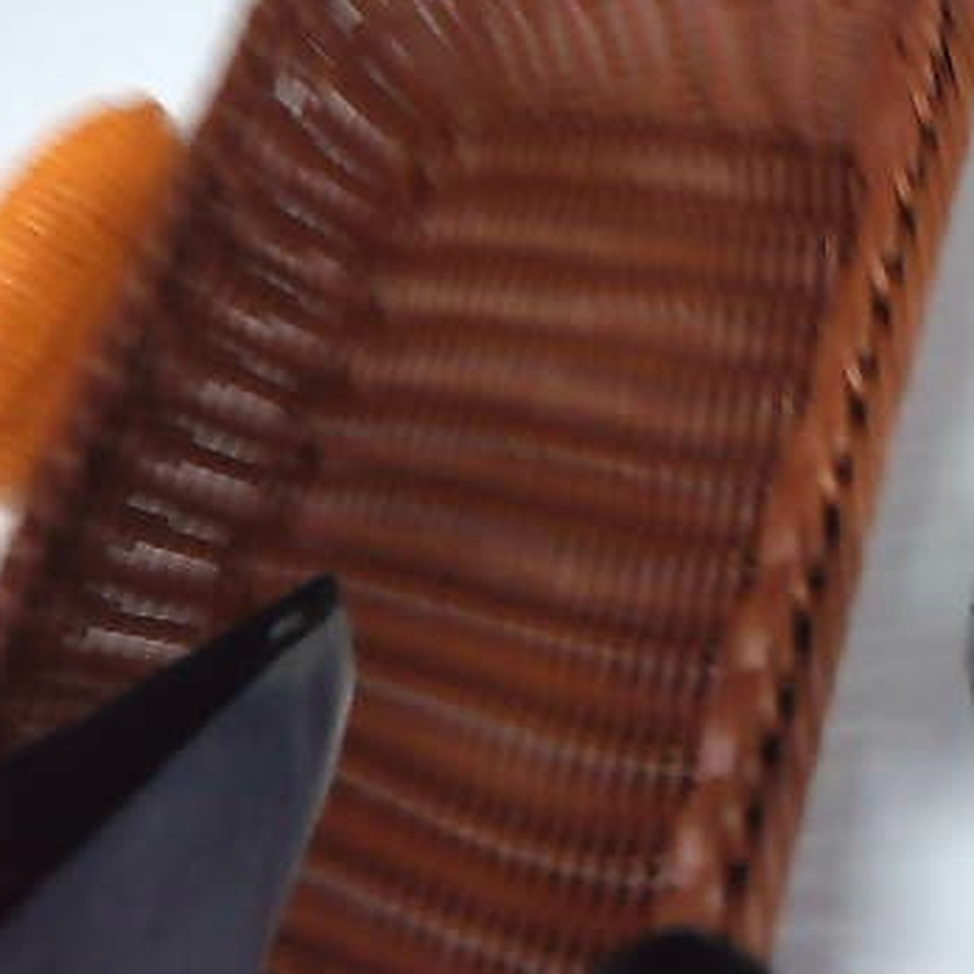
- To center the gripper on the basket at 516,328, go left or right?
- Left
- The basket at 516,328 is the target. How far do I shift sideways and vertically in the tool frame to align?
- Left by 3.8 centimetres; down by 4.1 centimetres
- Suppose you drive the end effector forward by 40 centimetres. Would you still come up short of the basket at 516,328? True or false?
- False
